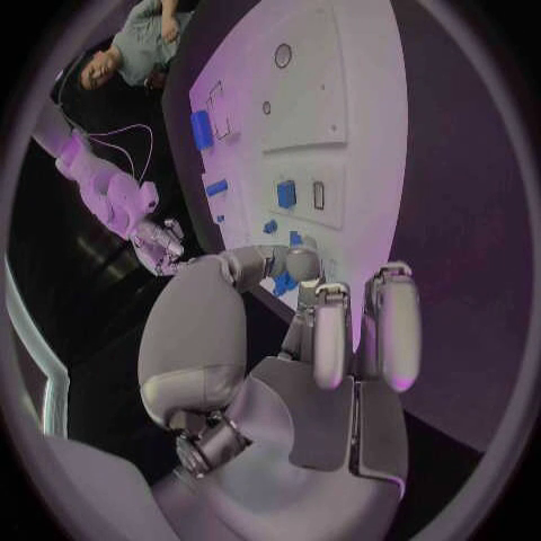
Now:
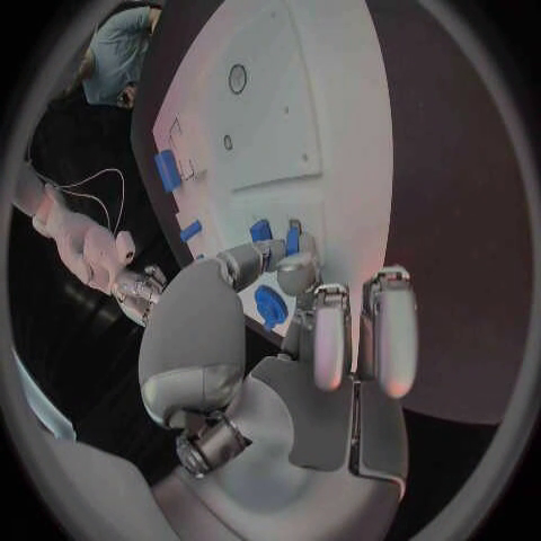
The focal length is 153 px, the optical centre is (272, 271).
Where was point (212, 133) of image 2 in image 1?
[252, 98]
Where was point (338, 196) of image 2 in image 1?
[359, 166]
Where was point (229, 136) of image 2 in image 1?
[268, 103]
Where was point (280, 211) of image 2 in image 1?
[306, 173]
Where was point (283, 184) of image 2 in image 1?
[312, 150]
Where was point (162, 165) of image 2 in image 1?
[196, 123]
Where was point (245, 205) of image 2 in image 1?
[274, 166]
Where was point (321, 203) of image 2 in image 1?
[344, 170]
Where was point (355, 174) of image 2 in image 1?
[375, 148]
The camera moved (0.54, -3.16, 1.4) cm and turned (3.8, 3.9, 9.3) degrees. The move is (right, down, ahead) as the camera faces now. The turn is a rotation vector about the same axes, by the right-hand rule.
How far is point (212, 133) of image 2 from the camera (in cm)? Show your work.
Match in image 1: (252, 98)
Lens distortion: too large to triangulate
Depth: about 13.9 cm
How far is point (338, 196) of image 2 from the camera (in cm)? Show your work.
Match in image 1: (359, 166)
Lens distortion: too large to triangulate
Depth: about 10.8 cm
